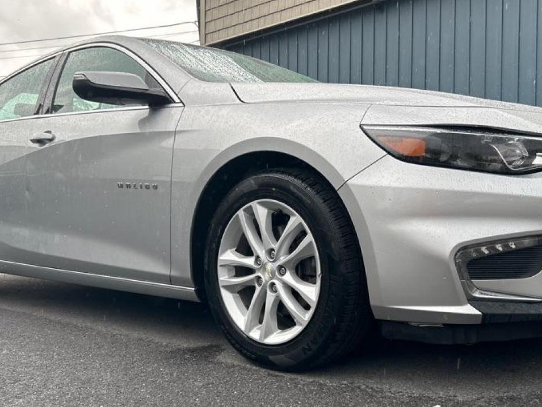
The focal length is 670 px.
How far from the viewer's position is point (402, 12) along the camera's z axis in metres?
7.77

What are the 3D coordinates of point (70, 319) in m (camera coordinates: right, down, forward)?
(-1.11, 0.65, 3.76)

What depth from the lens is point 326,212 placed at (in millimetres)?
2411

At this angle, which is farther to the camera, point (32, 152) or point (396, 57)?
point (396, 57)

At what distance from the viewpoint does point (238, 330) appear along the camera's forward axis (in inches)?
106

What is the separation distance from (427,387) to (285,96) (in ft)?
4.12

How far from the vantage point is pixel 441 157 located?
226cm

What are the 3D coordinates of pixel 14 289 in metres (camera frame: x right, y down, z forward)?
(-1.89, 0.63, 5.03)

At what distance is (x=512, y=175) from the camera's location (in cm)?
222

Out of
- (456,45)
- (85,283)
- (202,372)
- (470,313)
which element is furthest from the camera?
(456,45)

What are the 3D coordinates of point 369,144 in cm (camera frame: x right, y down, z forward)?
(35, -21, 235)

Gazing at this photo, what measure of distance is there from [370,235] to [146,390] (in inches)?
38.3

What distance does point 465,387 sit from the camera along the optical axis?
232 cm

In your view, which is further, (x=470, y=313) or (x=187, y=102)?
(x=187, y=102)

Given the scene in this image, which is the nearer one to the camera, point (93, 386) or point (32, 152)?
point (93, 386)

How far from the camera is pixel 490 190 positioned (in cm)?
218

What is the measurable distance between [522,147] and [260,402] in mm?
1237

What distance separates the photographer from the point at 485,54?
22.6ft

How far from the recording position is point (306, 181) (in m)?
2.51

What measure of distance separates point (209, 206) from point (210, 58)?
38.5 inches

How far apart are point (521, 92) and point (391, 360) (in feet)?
15.4

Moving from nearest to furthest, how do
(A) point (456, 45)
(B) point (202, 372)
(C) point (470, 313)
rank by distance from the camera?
(C) point (470, 313) → (B) point (202, 372) → (A) point (456, 45)

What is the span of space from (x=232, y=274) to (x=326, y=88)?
85 cm
